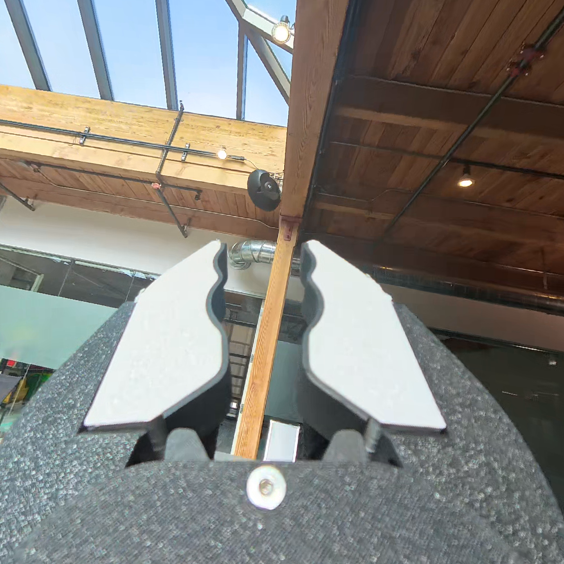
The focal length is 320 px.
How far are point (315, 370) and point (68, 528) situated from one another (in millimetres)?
50

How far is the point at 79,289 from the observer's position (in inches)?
169.29

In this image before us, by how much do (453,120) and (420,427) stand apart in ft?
8.464

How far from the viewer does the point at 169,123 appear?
3.489 meters

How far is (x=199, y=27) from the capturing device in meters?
3.124

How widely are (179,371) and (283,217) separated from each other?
3.151 m

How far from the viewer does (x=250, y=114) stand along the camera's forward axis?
3672 millimetres

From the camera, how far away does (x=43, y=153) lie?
331.5 centimetres

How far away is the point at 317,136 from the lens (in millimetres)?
2015

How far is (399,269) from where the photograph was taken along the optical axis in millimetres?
3497

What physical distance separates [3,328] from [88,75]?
11.461 ft

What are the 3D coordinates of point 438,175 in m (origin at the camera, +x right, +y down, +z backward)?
(1.477, -1.014, -3.035)

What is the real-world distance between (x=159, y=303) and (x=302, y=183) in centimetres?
257.7

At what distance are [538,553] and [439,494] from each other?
0.014 meters

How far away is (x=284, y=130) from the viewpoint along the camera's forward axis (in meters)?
3.515

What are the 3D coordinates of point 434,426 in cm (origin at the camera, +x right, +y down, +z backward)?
(3.0, 2.8, -6.5)

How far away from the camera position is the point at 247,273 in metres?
4.385

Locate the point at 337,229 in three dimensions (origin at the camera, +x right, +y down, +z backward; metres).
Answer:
(0.762, -0.739, -4.393)
